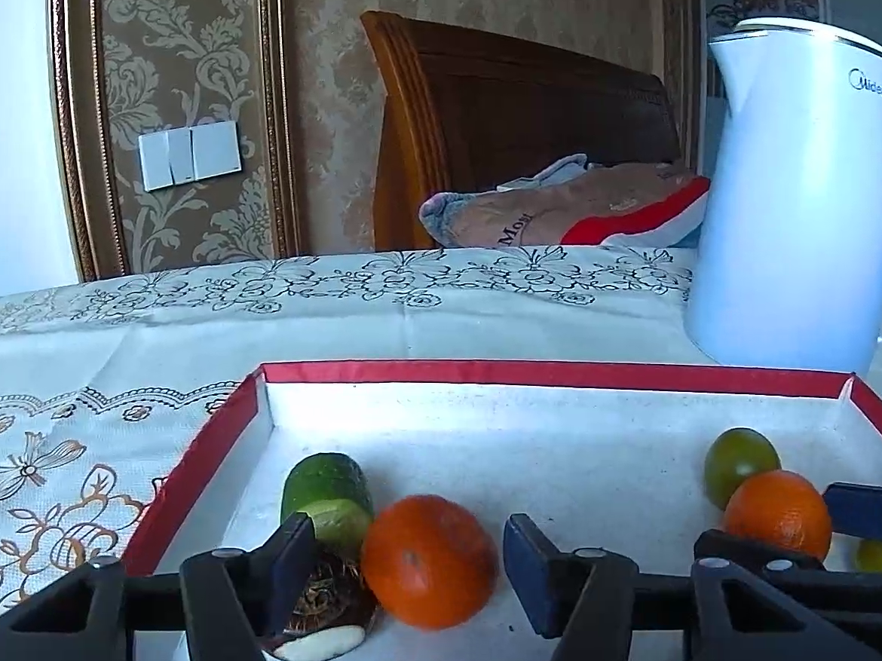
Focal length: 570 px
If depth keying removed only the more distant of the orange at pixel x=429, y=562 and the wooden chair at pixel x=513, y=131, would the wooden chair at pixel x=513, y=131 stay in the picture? No.
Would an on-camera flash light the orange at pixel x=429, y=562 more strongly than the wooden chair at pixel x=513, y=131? Yes.
